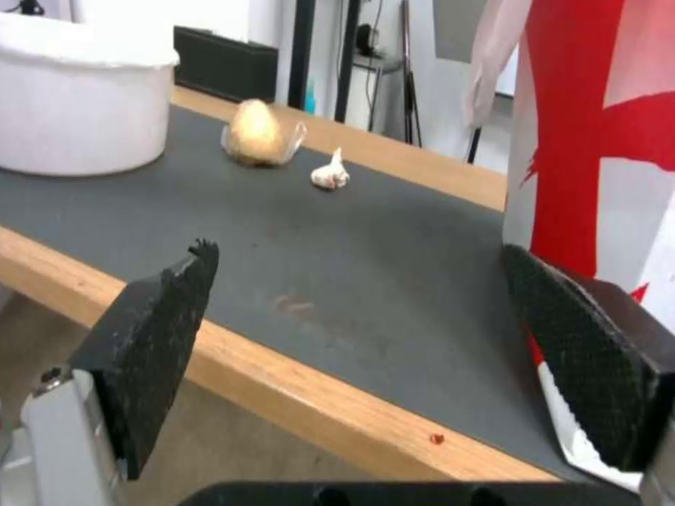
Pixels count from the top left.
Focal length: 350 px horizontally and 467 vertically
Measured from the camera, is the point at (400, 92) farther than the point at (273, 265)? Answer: Yes
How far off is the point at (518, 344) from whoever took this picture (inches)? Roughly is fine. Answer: 11 inches
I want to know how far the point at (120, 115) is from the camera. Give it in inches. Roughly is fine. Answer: 14 inches
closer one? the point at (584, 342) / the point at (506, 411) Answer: The point at (584, 342)
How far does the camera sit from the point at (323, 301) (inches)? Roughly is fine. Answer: 11 inches
